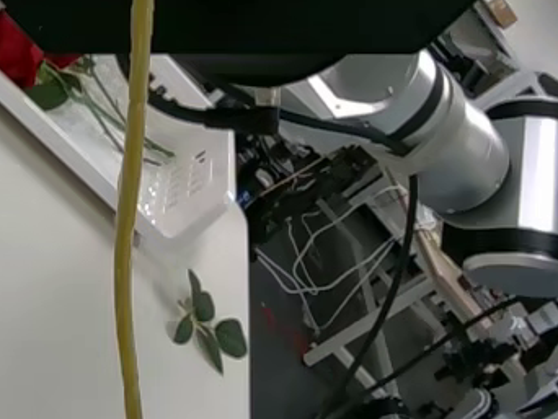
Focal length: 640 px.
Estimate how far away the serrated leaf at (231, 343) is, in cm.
72.0
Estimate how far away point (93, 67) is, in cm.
88.5
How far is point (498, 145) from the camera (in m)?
0.423
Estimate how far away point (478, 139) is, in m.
0.402
